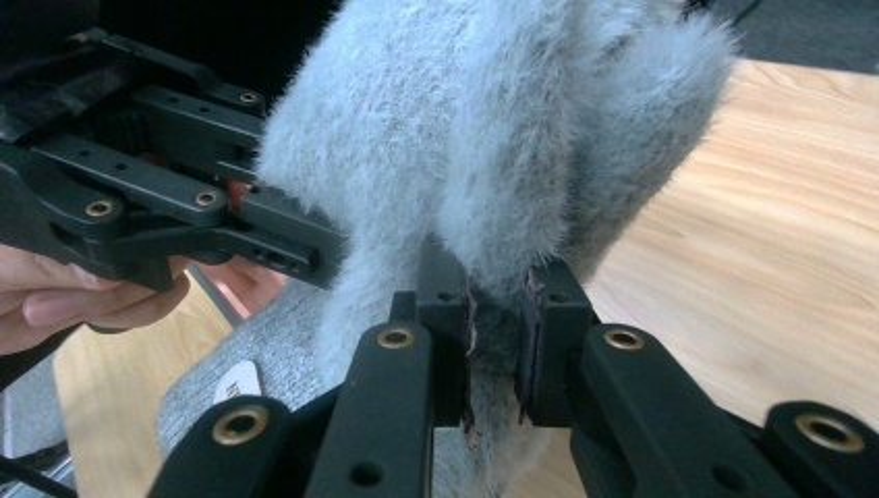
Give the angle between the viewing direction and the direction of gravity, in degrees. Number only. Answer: 42
